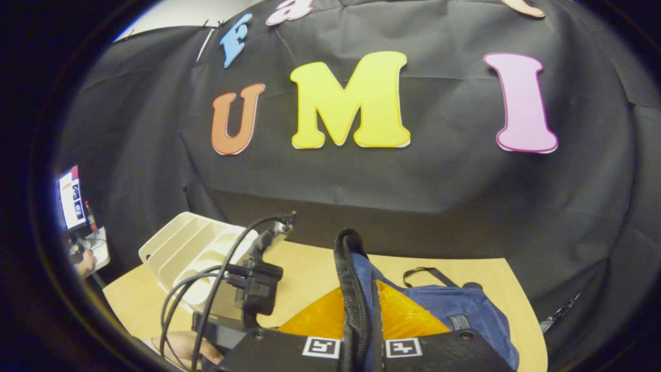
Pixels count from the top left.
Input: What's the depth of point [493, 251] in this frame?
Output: 440 millimeters
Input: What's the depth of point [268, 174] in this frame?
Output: 687 millimeters
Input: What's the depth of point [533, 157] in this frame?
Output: 305 millimeters
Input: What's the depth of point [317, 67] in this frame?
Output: 546 millimeters
